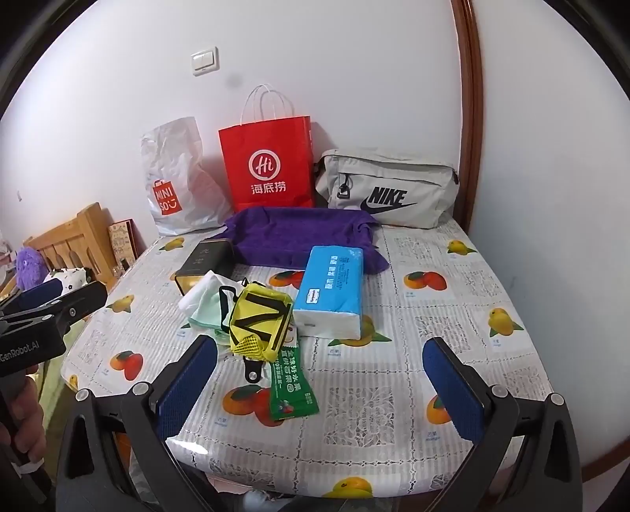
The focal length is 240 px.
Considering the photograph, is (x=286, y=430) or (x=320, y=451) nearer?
(x=320, y=451)

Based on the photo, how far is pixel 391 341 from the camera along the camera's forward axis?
0.322m

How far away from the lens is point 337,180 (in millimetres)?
597

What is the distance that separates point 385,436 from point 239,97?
0.843 m

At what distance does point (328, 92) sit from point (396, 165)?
30.0 cm

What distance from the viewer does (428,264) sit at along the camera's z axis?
18.17 inches

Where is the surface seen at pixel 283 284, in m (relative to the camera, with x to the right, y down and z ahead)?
(-0.068, 0.031, 0.439)

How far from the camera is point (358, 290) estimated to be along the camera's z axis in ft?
1.095

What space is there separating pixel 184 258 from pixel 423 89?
2.708 feet

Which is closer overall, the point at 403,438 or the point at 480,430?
the point at 480,430

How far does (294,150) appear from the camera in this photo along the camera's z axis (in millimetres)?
561

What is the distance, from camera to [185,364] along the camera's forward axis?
0.077 metres

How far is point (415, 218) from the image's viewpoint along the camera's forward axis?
1.886ft

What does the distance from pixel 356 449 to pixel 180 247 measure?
0.616m

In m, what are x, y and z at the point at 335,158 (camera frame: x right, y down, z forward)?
(0.037, -0.274, 0.566)

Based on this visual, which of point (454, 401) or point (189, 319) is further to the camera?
point (189, 319)

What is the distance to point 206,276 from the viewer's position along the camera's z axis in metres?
0.357

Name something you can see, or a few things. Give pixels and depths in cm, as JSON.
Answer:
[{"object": "mint-green cloth", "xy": [205, 313], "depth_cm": 31.9}, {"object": "green packet", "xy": [293, 390], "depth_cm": 26.7}, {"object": "purple towel", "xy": [303, 236], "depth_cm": 56.8}, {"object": "dark tea box", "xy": [205, 262], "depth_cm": 39.9}, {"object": "blue tissue pack", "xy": [331, 288], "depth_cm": 33.4}]
